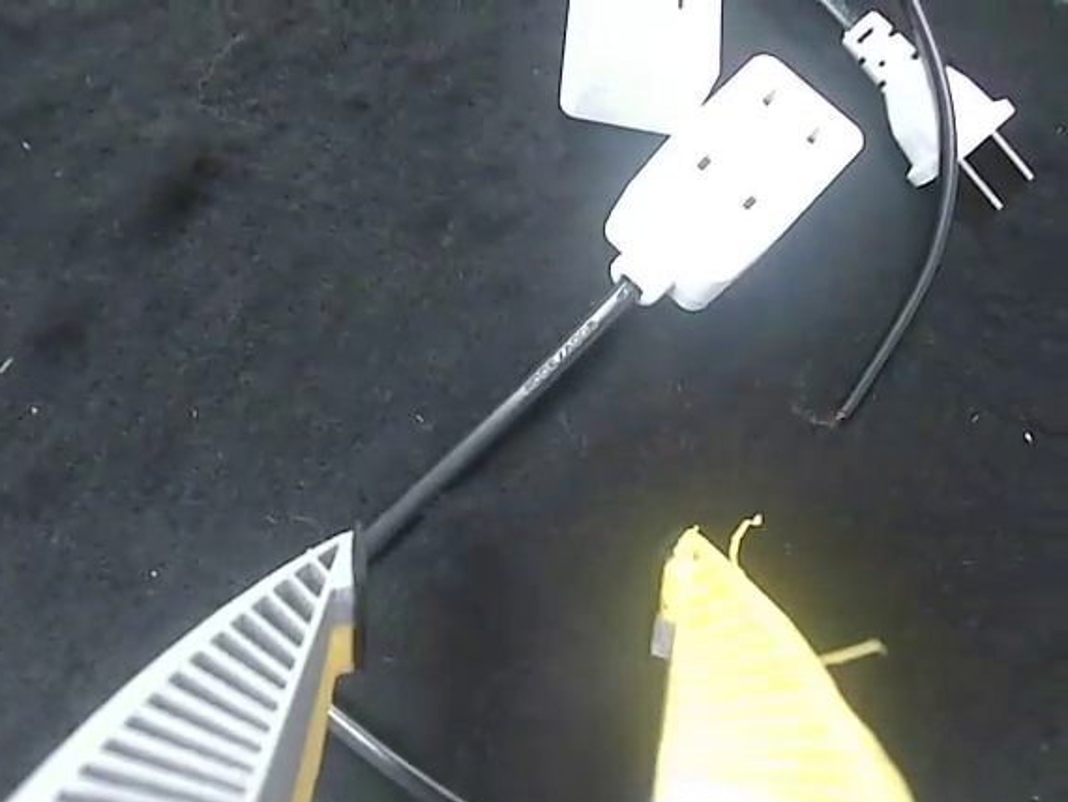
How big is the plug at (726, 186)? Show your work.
True span: about 5.4 cm
Edges: (633, 280), (818, 94)
Apparent span = sqrt((818 - 633)^2 + (280 - 94)^2) = 262 px
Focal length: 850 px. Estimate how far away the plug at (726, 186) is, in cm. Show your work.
Depth = focal length * true span / apparent span = 850 * 5.4 / 262 = 17.5 cm
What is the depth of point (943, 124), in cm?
17.9
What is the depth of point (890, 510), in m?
0.17
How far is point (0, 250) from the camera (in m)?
0.17
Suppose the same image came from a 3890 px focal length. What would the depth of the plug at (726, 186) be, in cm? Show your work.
Depth = focal length * true span / apparent span = 3890 * 5.4 / 262 = 80.2 cm
